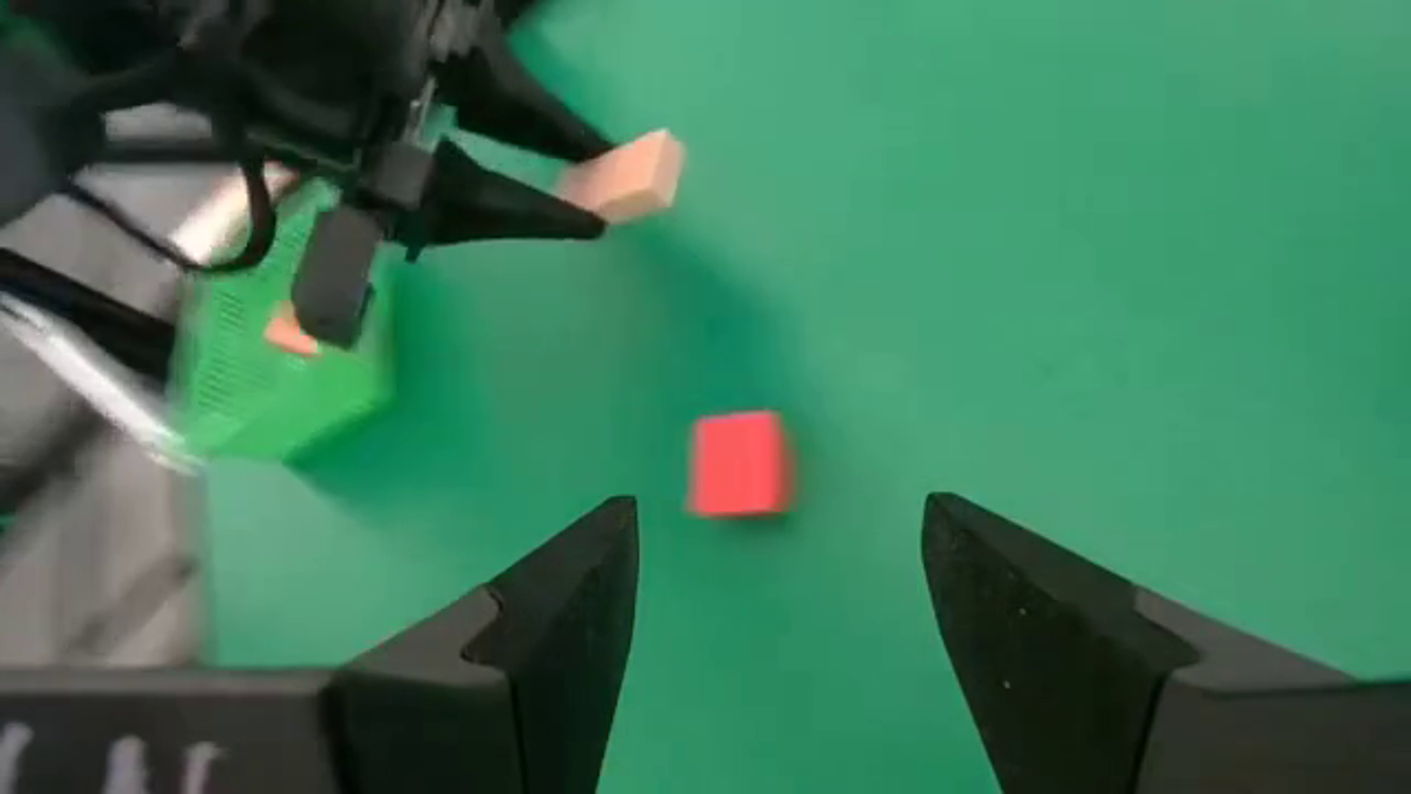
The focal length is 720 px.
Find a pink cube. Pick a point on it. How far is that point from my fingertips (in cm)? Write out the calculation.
Where the fingertips would meet: at (777, 523), depth ≈ 10.9 cm
Pink cube: at (741, 466), depth ≈ 25.9 cm
Forward = object depth − fingertip depth = 25.9 − 10.9 = 15.0 cm
Right of the fingertips ≈ 0.2 cm
Down from the fingertips ≈ 0.5 cm
Straight-line distance = √(forward² + right² + down²) = √(15.0² + 0.2² + 0.5²) = 15.0 cm
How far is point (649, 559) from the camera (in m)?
0.29
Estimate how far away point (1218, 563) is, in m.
0.20
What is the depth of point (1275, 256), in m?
0.22
